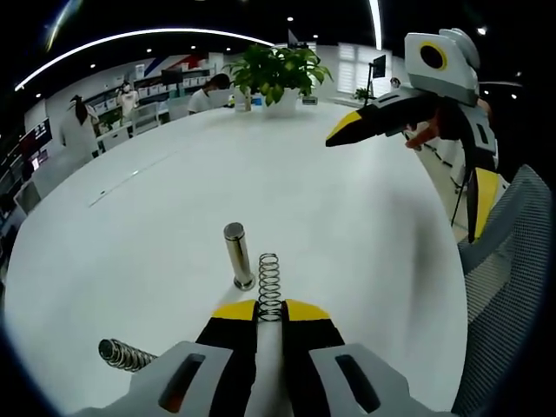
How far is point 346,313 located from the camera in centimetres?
11.3

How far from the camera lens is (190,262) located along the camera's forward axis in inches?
5.85

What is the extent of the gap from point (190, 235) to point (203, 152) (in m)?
0.26

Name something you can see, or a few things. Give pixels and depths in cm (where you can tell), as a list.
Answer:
- spring [270,280]: 13.8 cm
- potted plant [276,73]: 50.9 cm
- mesh chair [512,287]

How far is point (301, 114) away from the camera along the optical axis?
2.473ft

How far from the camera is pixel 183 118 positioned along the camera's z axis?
883 mm

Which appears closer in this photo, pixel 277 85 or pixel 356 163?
pixel 356 163

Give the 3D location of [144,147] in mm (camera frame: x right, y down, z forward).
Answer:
(-433, -230, 473)

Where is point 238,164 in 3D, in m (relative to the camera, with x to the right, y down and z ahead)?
(-0.060, -0.087, 0.301)

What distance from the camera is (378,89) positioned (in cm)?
207.4

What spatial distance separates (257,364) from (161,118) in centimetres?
331.7

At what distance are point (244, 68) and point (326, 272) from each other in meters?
0.71

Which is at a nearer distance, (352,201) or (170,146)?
(352,201)

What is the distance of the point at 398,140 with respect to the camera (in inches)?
20.88

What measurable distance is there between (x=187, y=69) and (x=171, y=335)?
20.834 feet

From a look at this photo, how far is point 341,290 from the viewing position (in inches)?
5.06

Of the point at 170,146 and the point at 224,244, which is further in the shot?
the point at 170,146

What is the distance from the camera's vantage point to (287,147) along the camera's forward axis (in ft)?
1.22
